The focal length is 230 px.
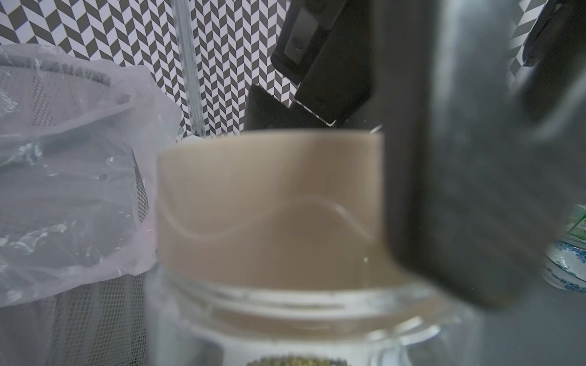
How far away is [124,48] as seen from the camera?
22.30 inches

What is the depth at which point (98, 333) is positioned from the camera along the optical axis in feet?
0.61

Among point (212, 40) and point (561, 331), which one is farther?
point (212, 40)

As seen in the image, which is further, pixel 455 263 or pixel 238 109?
pixel 238 109

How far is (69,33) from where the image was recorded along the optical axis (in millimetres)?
474

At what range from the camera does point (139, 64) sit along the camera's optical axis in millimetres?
606

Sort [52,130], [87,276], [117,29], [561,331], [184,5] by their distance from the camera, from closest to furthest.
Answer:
1. [52,130]
2. [87,276]
3. [561,331]
4. [117,29]
5. [184,5]

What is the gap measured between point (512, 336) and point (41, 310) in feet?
1.84

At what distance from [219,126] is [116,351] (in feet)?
2.27

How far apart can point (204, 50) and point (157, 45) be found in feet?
0.40

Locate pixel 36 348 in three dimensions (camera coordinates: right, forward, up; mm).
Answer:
(-183, 155, -110)

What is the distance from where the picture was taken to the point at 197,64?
28.99 inches

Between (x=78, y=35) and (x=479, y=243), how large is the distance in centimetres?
70.8

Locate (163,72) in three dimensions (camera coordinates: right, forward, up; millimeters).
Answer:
(-366, 671, 291)

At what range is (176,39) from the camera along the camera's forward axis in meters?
0.68

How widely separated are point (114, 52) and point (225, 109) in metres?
0.29

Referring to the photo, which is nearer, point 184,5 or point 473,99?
point 473,99

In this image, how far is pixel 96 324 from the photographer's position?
0.18 metres

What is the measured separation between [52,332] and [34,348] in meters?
0.01

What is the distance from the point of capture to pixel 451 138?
0.112 ft

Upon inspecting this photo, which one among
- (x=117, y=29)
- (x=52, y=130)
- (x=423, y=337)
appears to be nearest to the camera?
(x=423, y=337)

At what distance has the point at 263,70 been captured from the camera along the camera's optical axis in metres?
0.66

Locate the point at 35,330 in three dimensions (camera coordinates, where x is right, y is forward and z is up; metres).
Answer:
(-0.178, 0.151, -0.095)
